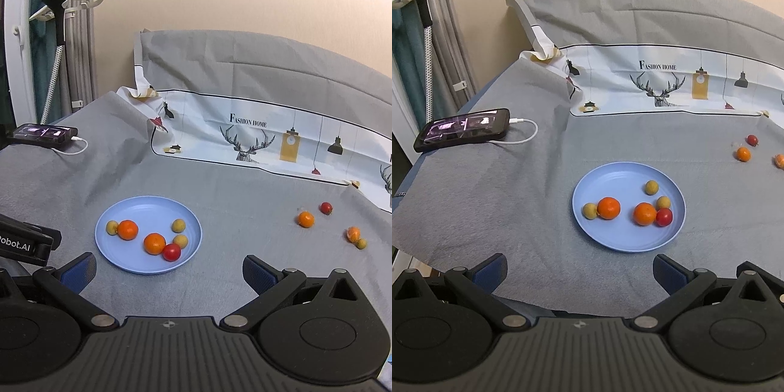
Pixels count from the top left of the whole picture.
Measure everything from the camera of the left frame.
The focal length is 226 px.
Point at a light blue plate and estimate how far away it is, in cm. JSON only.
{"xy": [142, 208], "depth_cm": 47.9}
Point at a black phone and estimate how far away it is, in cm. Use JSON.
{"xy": [44, 135], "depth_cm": 40.2}
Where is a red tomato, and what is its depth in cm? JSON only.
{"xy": [171, 252], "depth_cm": 37.2}
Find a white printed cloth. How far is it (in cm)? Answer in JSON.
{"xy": [277, 135], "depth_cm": 66.5}
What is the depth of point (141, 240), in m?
0.41
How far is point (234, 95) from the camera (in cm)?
65.9
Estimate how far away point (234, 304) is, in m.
0.32
